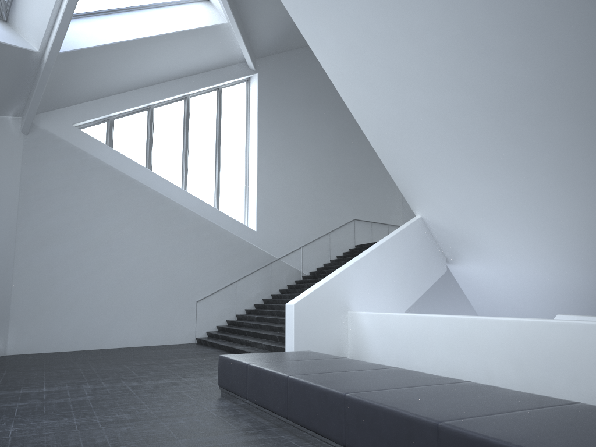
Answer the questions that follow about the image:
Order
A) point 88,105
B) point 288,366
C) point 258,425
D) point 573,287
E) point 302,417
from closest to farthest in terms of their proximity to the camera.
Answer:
point 302,417
point 258,425
point 288,366
point 573,287
point 88,105

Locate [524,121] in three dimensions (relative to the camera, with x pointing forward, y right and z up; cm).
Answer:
(874, 384, 173)

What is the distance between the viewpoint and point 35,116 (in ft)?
44.5

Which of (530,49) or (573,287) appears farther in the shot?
(573,287)

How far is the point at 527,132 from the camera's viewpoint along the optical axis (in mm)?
8918

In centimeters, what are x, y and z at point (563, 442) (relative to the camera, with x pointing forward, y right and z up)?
(292, 150, -124)

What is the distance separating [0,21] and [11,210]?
4.40m

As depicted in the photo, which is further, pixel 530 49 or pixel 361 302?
pixel 361 302

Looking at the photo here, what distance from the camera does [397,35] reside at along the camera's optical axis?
9.30 metres

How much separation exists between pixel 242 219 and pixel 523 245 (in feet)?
32.0

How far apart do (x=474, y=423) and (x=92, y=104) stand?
46.2 feet

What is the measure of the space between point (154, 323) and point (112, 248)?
8.38 feet

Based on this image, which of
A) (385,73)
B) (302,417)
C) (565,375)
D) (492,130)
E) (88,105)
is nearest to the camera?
(302,417)

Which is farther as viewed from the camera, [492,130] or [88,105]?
[88,105]

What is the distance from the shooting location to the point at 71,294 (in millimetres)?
13723

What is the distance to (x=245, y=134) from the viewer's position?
18980 millimetres

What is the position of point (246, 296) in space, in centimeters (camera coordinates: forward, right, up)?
(1754, -175, -248)

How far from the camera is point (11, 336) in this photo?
12657 mm

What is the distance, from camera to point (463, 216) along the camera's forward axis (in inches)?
513

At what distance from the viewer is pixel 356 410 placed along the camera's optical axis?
4.21m

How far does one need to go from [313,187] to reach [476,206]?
895 centimetres

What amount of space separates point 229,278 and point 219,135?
16.5ft

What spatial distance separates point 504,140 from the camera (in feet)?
31.2
